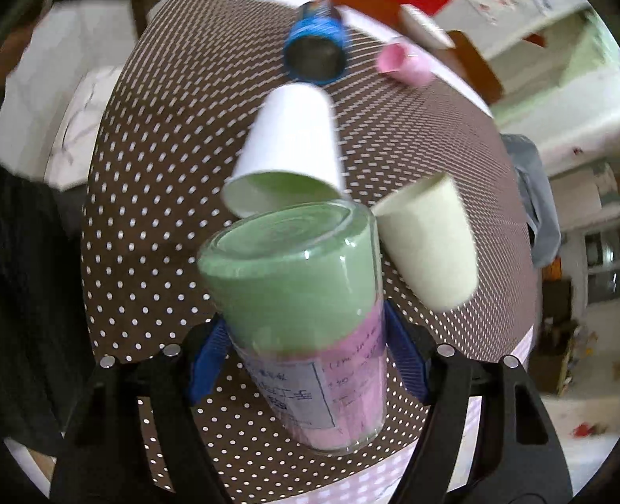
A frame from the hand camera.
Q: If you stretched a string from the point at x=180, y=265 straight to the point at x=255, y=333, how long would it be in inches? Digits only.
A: 3.9
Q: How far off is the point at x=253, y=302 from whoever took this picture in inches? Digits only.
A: 2.7
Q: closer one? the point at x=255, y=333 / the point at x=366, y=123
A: point at x=255, y=333
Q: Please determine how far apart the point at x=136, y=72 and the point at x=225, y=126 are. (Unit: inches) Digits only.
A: 4.6
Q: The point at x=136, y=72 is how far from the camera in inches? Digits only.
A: 5.2
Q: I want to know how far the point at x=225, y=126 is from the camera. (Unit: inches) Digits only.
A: 6.6
